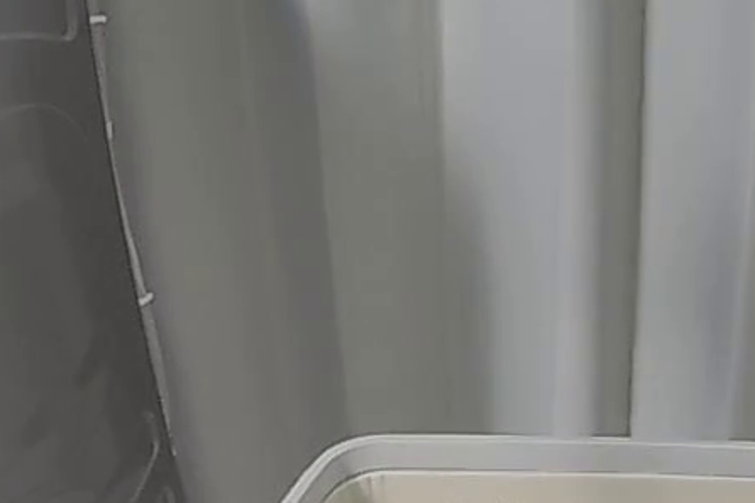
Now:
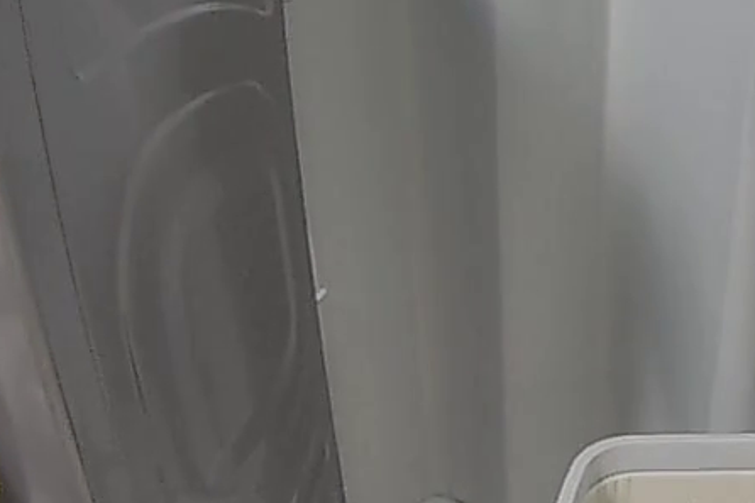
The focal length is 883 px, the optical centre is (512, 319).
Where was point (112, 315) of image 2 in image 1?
out of view
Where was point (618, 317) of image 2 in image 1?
[465, 319]
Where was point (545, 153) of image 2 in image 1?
[373, 159]
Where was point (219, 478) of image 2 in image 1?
out of view
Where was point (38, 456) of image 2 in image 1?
out of view
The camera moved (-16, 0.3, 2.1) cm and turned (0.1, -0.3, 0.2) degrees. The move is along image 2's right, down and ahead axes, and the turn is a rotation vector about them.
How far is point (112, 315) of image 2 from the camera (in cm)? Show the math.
Match in image 1: out of view, so can't triangulate
Depth by eye: about 37.6 cm
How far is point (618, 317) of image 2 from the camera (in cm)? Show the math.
Match in image 1: (465, 319)
Lens distortion: small
Corrected for the turn = (465, 319) rotated by (-0.1, 0.3, -0.2) degrees = (470, 321)
Parallax in x = 470 - 618 = -148 px
Pixels from centre = 470 - 512 = -42 px
Depth = (focal length * move right - pixels from centre * move ahead) / parallax = (883 * (-16) - (-42) * 2.1) / (-148) = (-14128 - (-88.2)) / (-148) = -14039.8 / (-148) = 94.9 cm
